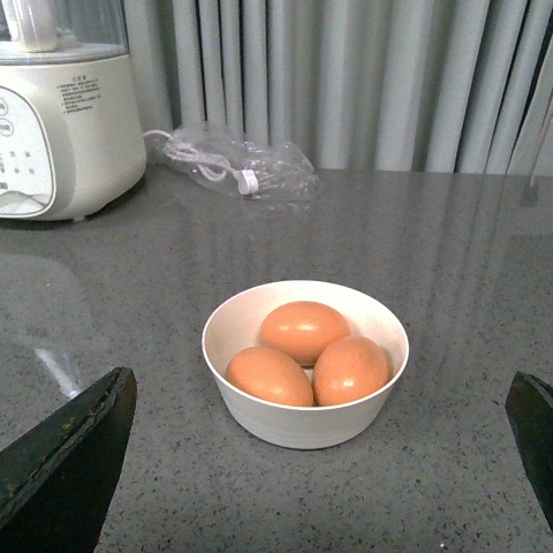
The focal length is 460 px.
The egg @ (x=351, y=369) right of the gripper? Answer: Yes
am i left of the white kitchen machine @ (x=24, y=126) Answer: No
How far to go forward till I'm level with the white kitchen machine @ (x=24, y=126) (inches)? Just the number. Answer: 14.4
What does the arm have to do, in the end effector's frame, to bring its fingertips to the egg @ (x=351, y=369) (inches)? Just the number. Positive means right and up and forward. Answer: (1.2, -3.7, 4.5)
